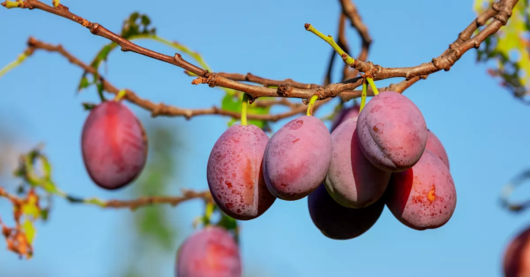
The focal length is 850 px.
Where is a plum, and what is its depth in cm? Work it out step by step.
Position in the image: (239, 173)
Endpoints: (236, 124), (242, 219)
Size in the image = √((242 − 236)² + (219 − 124)²) = 95 px
True size ≈ 4.7 cm
Distance from the camera = focal length × true size / size in the image = 850 × 4.7 / 95 = 42.1 cm
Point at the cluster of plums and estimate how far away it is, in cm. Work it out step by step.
Position in the image: (337, 169)
Endpoints: (206, 171), (448, 167)
Size in the image = √((448 − 206)² + (171 − 167)²) = 242 px
True size ≈ 11.5 cm
Distance from the camera = focal length × true size / size in the image = 850 × 11.5 / 242 = 40.4 cm
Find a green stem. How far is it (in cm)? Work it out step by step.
Position in the image: (332, 44)
Endpoints: (305, 23), (354, 63)
Size in the image = √((354 − 305)² + (63 − 23)²) = 63 px
True size ≈ 2.9 cm
Distance from the camera = focal length × true size / size in the image = 850 × 2.9 / 63 = 39.1 cm
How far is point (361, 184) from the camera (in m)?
0.394
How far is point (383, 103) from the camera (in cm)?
38.4
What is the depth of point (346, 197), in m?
0.397
